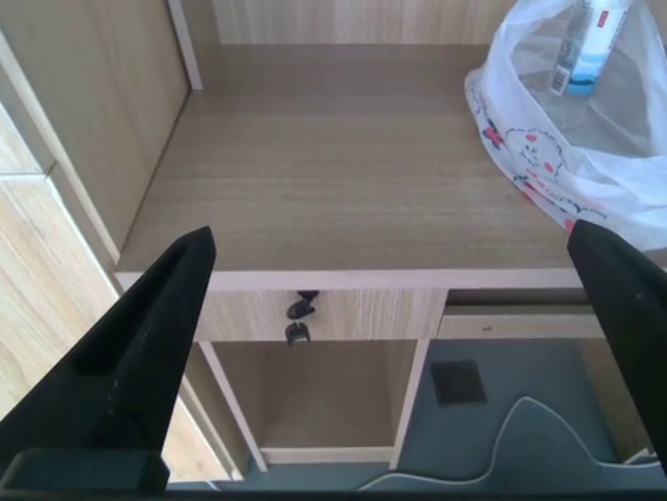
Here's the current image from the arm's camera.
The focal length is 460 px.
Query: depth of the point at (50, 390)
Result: 7.8 cm
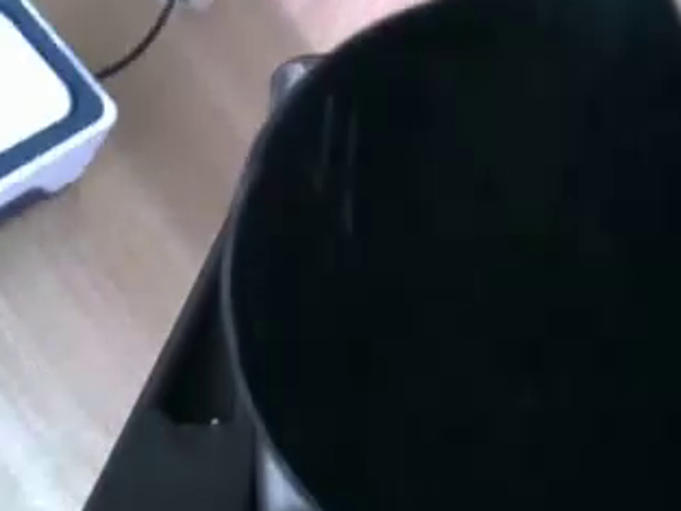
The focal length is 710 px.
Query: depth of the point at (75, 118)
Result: 32.9 cm
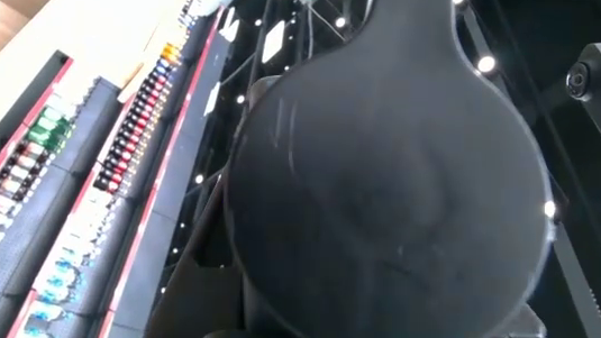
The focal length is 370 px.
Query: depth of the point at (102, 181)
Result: 258.1 cm
